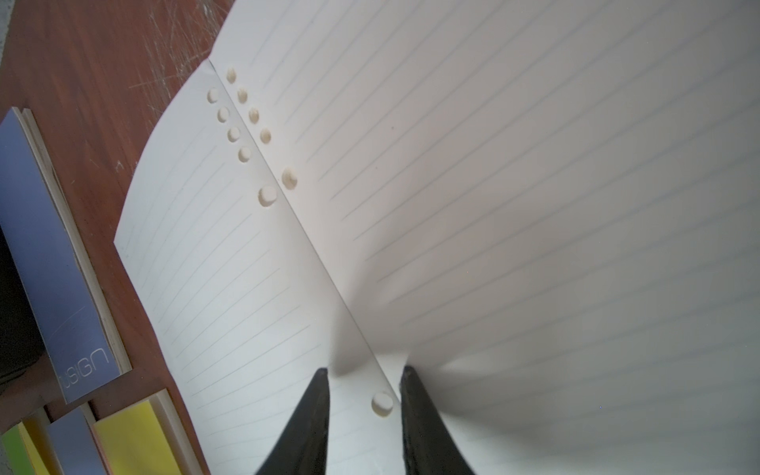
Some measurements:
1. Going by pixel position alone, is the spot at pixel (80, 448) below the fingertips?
yes
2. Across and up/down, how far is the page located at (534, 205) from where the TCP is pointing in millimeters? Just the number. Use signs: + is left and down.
[-44, -63]
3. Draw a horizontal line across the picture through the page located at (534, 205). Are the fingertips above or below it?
below
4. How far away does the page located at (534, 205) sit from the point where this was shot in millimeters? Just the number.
72
